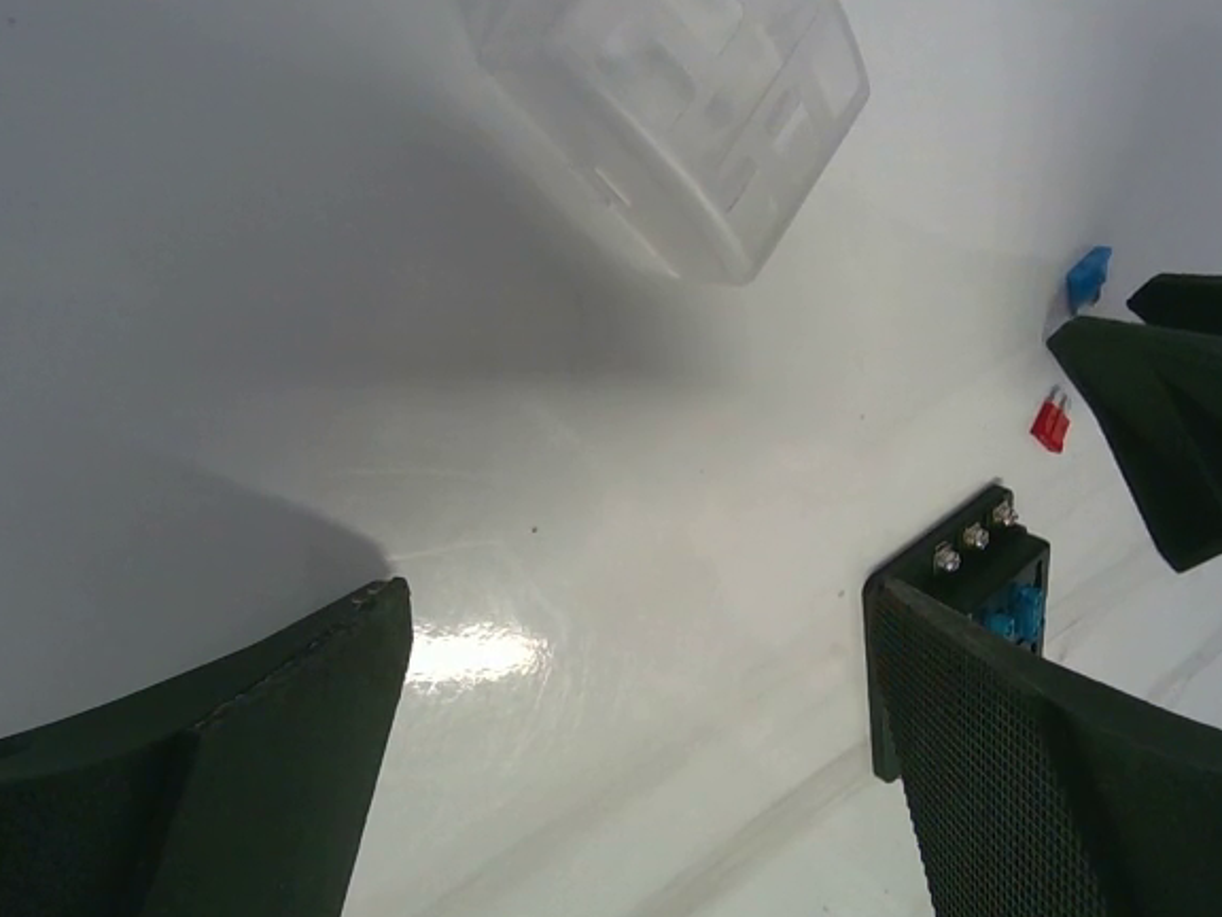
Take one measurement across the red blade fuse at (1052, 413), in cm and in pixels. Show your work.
True span ≈ 2.1 cm
Endpoints: (1045, 446), (1058, 388)
Apparent span = √((1058 − 1045)² + (446 − 388)²) = 59 px
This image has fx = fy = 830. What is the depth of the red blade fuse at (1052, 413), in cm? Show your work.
Depth = focal length × true span ÷ apparent span = 830 × 2.1 ÷ 59 = 29.5 cm
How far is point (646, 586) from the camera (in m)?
0.191
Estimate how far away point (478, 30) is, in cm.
13.1
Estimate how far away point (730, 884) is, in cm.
25.1
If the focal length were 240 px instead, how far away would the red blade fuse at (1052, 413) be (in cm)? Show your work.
Depth = focal length × true span ÷ apparent span = 240 × 2.1 ÷ 59 = 8.5 cm
